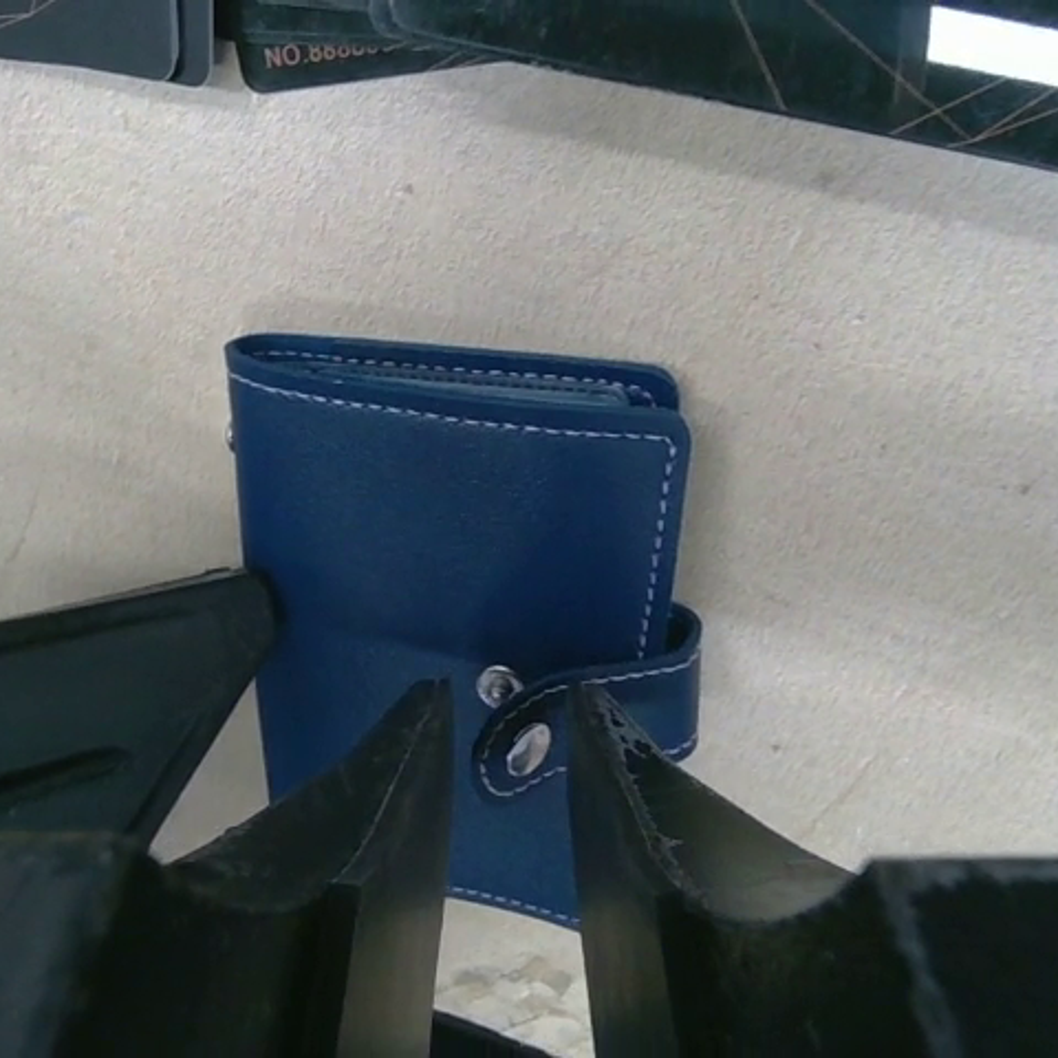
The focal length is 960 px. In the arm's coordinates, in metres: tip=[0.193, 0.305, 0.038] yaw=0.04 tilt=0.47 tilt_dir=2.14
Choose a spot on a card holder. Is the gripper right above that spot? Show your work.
Card holder: at (459, 474)
Where the gripper would land: (528, 667)
Offset right in the picture ≈ -0.011 m
Offset up in the picture ≈ 0.033 m
Picture right, in the arm's axes = (cos(yaw), sin(yaw)) = (cos(0.04), sin(0.04)) = (0.999, 0.040)
Picture up, in the arm's axes = (-sin(yaw), cos(yaw)) = (-0.040, 0.999)
Move = offset right × picture right + offset up × picture up = -0.011 × (0.999, 0.040) + 0.033 × (-0.040, 0.999) = (-0.012, 0.033) m
Goal = tip + move = (0.193, 0.305) + (-0.012, 0.033) = (0.181, 0.338) m
Length of the move = √((-0.012)² + 0.033²) = 0.035 m
Lined up (within 0.02 m)? 0.035 ≥ 0.02, so no
